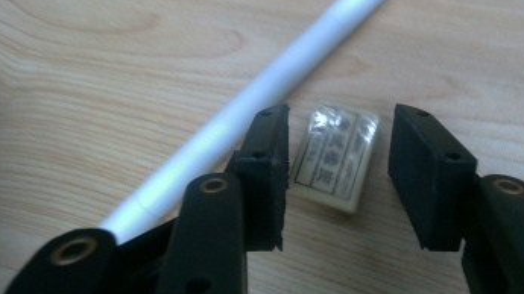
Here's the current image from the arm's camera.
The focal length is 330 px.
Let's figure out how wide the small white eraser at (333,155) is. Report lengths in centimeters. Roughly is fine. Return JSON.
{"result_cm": 2}

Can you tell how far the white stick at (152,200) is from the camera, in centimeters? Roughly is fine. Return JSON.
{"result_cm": 11}

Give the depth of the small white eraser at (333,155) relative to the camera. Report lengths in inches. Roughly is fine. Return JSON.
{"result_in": 4}

